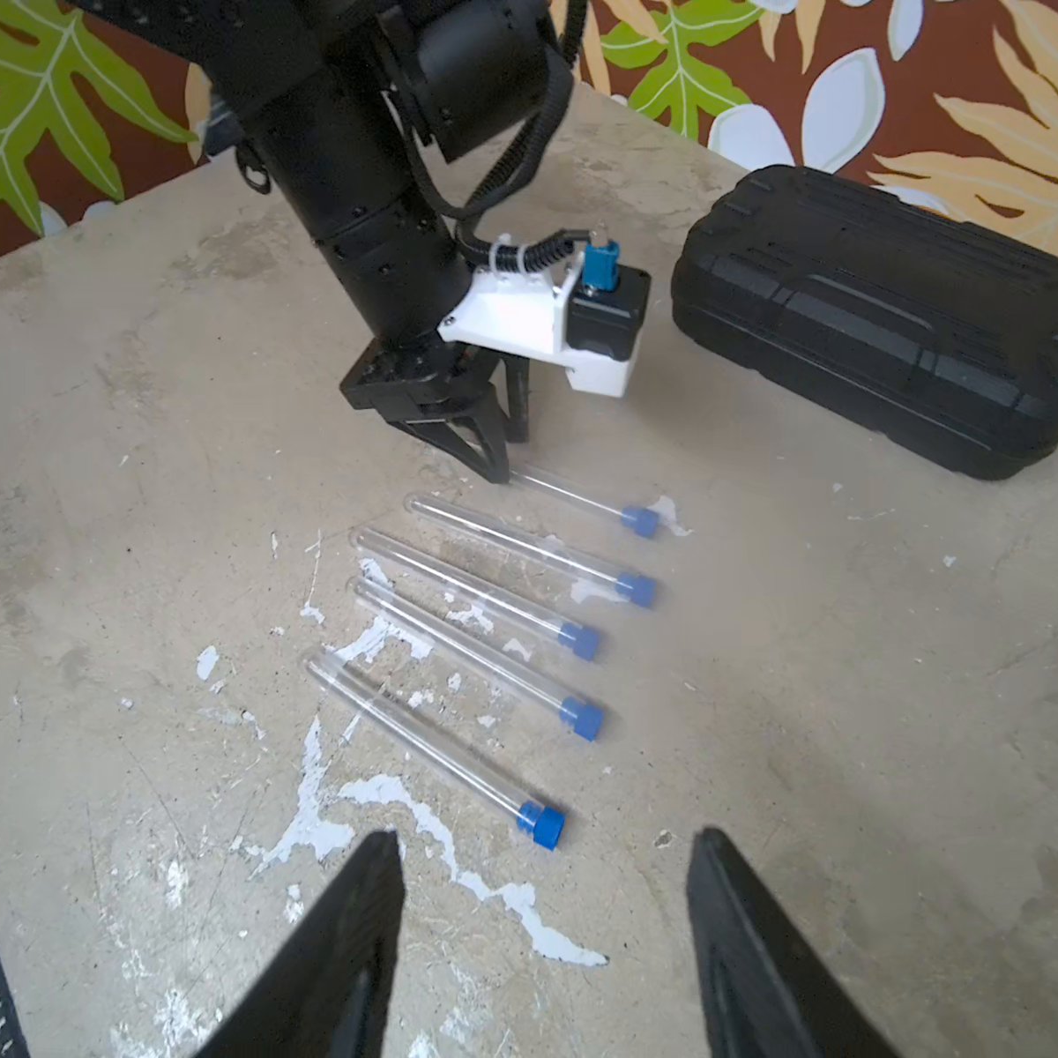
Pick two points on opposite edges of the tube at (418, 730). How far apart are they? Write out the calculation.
Physical size ≈ 16.1 cm
Endpoints: (310, 651), (559, 835)
Apparent size = √((559 − 310)² + (835 − 651)²) = 310 px
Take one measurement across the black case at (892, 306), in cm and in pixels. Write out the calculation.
Physical size ≈ 14.0 cm
Endpoints: (848, 416), (930, 214)
Apparent size = √((930 − 848)² + (416 − 214)²) = 218 px
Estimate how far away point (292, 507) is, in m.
0.378
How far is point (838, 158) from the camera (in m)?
0.505
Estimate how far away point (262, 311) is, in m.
0.471
